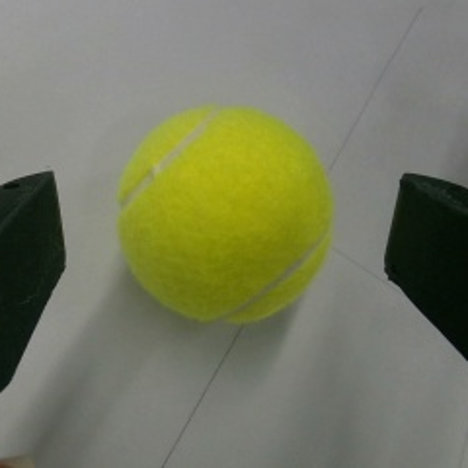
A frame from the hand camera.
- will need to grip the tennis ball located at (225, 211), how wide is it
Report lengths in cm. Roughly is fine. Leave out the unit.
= 6
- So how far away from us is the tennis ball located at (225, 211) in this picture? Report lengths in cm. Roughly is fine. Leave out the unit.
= 10
